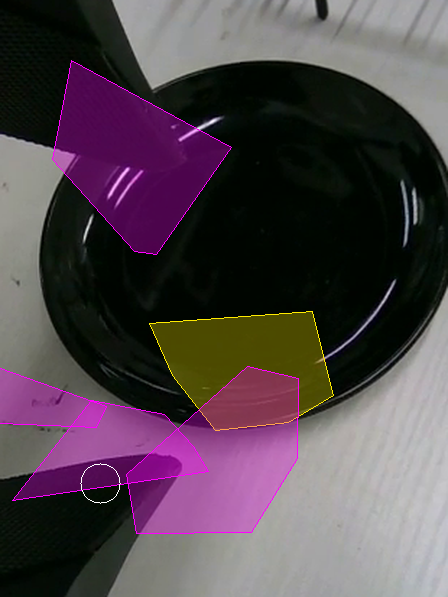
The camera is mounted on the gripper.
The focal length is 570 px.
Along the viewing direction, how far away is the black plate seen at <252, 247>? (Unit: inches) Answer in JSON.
{"result_in": 8.2}

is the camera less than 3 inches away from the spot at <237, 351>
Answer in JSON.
{"result": false}

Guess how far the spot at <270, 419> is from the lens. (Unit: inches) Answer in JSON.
{"result_in": 6.9}

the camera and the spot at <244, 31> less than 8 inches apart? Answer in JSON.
{"result": false}

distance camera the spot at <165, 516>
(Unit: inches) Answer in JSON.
{"result_in": 7.2}

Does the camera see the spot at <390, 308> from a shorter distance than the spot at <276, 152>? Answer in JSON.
{"result": true}

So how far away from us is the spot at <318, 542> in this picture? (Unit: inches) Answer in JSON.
{"result_in": 6.8}

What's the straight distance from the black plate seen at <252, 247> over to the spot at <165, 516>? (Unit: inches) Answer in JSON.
{"result_in": 3.9}

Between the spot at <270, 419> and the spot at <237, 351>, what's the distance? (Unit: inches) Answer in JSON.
{"result_in": 1.1}

